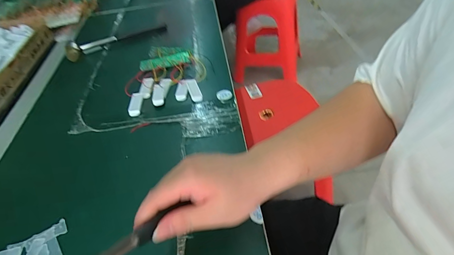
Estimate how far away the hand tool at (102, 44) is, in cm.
74.5
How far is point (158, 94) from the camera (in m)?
0.55
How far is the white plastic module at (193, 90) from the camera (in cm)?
56.9
